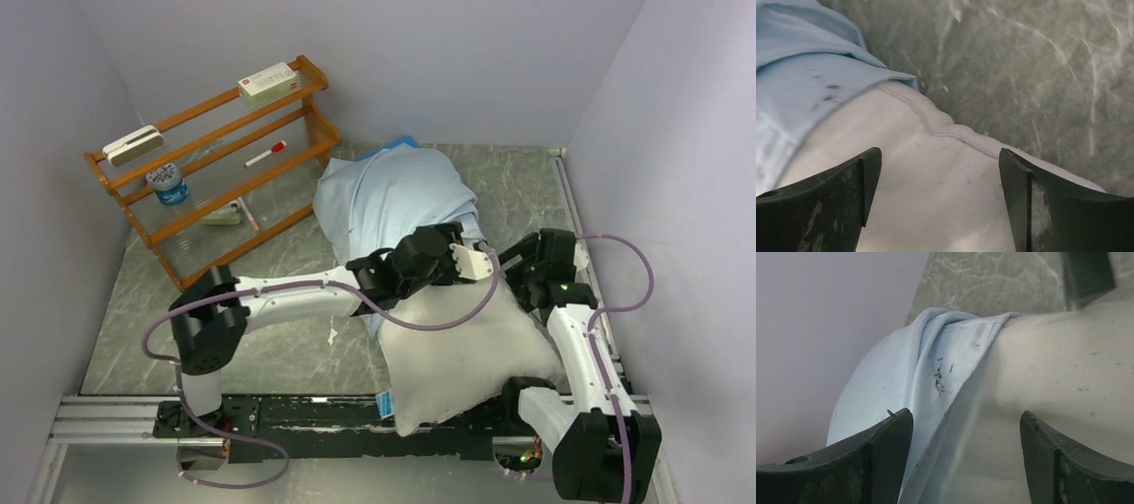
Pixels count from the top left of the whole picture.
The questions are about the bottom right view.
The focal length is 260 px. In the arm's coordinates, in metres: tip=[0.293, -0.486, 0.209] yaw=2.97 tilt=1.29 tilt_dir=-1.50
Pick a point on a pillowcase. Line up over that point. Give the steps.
Pillowcase: at (903, 376)
Where the gripper would land: (995, 420)
Gap right in the image ~ -0.071 m
Gap up in the image ~ 0.039 m
Image right, in the arm's axes = (cos(yaw), sin(yaw)) = (cos(2.97), sin(2.97)) = (-0.985, 0.171)
Image up, in the arm's axes = (-sin(yaw), cos(yaw)) = (-0.171, -0.985)
Move = gap right * image right + gap up * image up = -0.071 * (-0.985, 0.171) + 0.039 * (-0.171, -0.985) = (0.063, -0.051) m
Goal = tip + move = (0.293, -0.486) + (0.063, -0.051) = (0.356, -0.537) m
Length of the move = sqrt(0.063**2 + (-0.051)**2) = 0.081 m
Lined up already (within 0.02 m)? 0.081 >= 0.02, so no
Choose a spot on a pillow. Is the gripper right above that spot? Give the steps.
Pillow: at (1111, 369)
Where the gripper would land: (995, 420)
Gap right in the image ~ 0.072 m
Gap up in the image ~ 0.022 m
Image right, in the arm's axes = (cos(yaw), sin(yaw)) = (cos(2.97), sin(2.97)) = (-0.985, 0.171)
Image up, in the arm's axes = (-sin(yaw), cos(yaw)) = (-0.171, -0.985)
Move = gap right * image right + gap up * image up = 0.072 * (-0.985, 0.171) + 0.022 * (-0.171, -0.985) = (-0.075, -0.009) m
Goal = tip + move = (0.293, -0.486) + (-0.075, -0.009) = (0.218, -0.495) m
Length of the move = sqrt((-0.075)**2 + (-0.009)**2) = 0.076 m
Lined up (within 0.02 m)? 0.076 >= 0.02, so no
